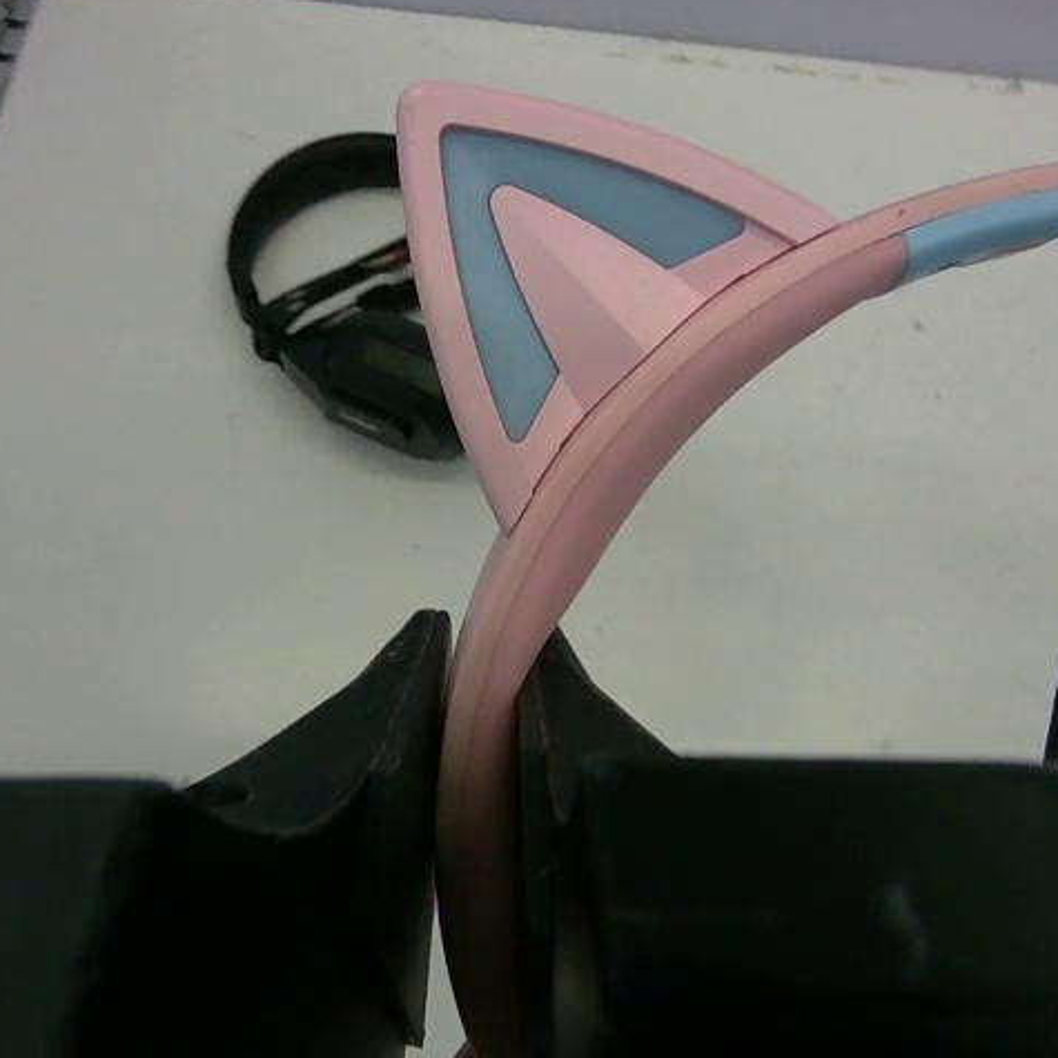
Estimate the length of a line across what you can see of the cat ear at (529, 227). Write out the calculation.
Physical size ≈ 4.2 cm
Opposite edges: (406, 97), (648, 353)
Size in the image = √((648 - 406)² + (353 - 97)²) = 352 px
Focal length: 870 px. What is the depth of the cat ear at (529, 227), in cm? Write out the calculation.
Depth = focal length × physical size / size in the image = 870 × 4.2 / 352 = 10.4 cm
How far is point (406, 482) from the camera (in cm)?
45.9
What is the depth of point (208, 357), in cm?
47.6
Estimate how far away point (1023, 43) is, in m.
0.571
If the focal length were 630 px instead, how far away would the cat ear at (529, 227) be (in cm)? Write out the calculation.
Depth = focal length × physical size / size in the image = 630 × 4.2 / 352 = 7.5 cm
